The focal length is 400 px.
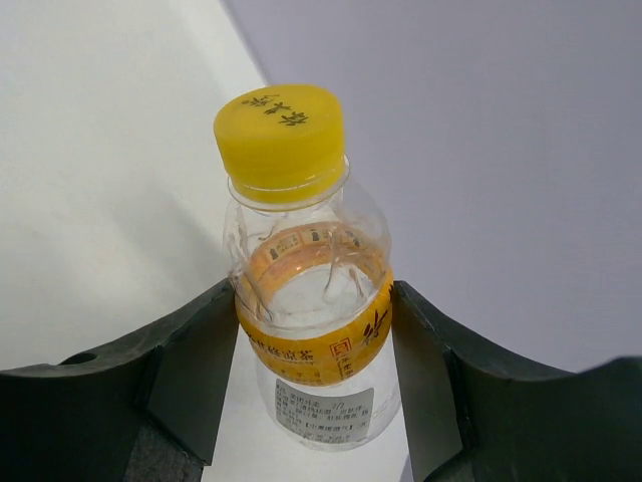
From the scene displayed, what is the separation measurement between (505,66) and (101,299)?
9.10 inches

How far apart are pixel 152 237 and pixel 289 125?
14.2 centimetres

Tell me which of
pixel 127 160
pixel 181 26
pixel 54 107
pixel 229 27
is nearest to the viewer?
pixel 54 107

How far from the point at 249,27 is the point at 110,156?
0.128 m

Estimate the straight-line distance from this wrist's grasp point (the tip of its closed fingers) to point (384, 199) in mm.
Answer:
174

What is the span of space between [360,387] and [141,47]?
0.192m

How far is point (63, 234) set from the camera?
0.170 meters

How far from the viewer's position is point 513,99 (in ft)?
0.701

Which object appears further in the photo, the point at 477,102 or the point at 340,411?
the point at 477,102

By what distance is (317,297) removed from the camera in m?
0.111

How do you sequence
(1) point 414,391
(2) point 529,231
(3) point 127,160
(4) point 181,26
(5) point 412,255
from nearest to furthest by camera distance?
1. (1) point 414,391
2. (3) point 127,160
3. (4) point 181,26
4. (2) point 529,231
5. (5) point 412,255

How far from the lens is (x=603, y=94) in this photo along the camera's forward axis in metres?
0.193

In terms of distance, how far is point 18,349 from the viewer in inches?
6.20

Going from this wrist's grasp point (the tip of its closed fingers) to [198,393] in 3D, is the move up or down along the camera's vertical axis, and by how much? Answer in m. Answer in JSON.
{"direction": "down", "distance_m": 0.022}

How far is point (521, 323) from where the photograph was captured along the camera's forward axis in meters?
0.344

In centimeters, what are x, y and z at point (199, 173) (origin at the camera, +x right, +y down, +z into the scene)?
(-7.5, -3.7, 22.4)

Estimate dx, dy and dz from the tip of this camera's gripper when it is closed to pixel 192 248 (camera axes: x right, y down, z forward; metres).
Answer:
(-0.072, -0.013, 0.072)

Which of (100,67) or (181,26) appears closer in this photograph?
(100,67)

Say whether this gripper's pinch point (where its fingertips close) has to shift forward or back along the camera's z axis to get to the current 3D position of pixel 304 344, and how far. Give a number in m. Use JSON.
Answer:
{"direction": "back", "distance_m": 0.036}

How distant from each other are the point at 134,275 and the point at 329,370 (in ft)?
0.408

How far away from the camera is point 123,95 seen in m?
0.190

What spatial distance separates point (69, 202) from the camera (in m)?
0.172

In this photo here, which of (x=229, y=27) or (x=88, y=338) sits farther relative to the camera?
(x=229, y=27)

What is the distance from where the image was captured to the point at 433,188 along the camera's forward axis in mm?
280

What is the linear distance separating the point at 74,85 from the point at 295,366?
15.8 centimetres

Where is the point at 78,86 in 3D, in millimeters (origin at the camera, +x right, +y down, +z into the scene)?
(-112, -68, 174)

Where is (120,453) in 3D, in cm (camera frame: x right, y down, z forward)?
(-3.7, 3.8, 6.9)
